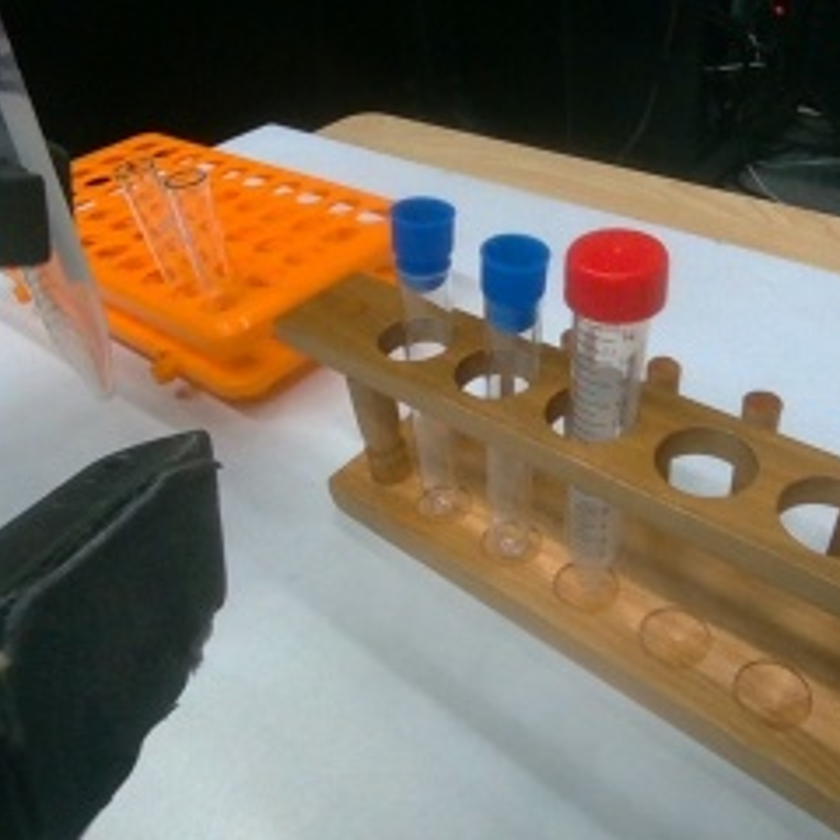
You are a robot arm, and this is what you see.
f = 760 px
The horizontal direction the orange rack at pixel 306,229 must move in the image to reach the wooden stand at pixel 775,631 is right.
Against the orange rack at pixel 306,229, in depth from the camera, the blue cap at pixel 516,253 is closer.
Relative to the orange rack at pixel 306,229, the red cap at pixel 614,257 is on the right in the image.
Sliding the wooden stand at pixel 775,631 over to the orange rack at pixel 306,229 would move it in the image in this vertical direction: up.
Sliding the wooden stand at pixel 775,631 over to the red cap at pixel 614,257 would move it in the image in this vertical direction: up.
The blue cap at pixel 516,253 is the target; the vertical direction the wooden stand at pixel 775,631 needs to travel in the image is up.
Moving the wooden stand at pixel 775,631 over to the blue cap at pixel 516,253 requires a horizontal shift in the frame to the left.
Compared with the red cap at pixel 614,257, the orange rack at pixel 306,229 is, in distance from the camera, farther.
